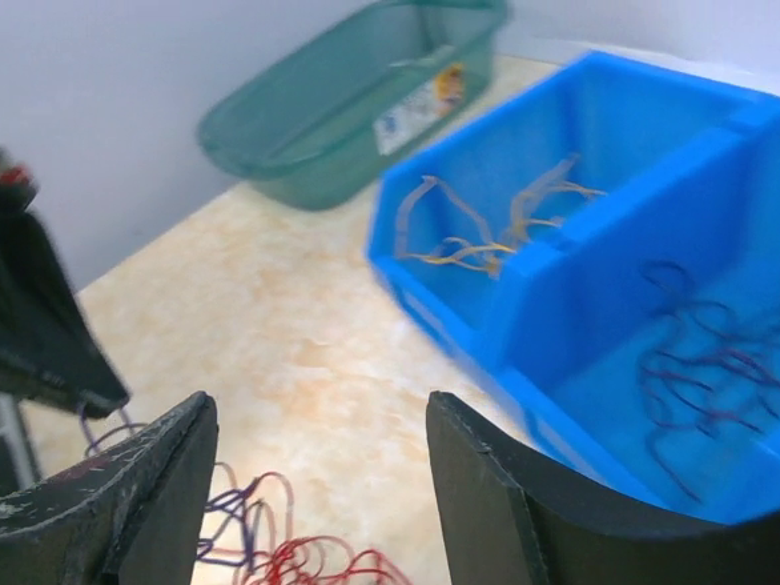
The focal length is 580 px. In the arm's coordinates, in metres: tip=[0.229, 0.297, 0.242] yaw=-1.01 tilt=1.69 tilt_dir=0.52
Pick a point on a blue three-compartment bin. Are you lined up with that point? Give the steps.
Blue three-compartment bin: pixel (728, 236)
Going straight down, the gripper lands: below the picture
Error right in the picture ≈ 0.225 m
Error up in the picture ≈ 0.225 m
Picture right, in the arm's axes = (cos(yaw), sin(yaw)) = (cos(-1.01), sin(-1.01)) = (0.532, -0.847)
Picture up, in the arm's axes = (-sin(yaw), cos(yaw)) = (0.847, 0.532)
Move = error right * picture right + error up * picture up = 0.225 * (0.532, -0.847) + 0.225 * (0.847, 0.532) = (0.310, -0.071) m
New position = tip + move = (0.229, 0.297) + (0.310, -0.071) = (0.539, 0.226) m
Distance to move = sqrt(0.310^2 + (-0.071)^2) = 0.318 m
Lined up (within 0.02 m)? 0.318 >= 0.02, so no
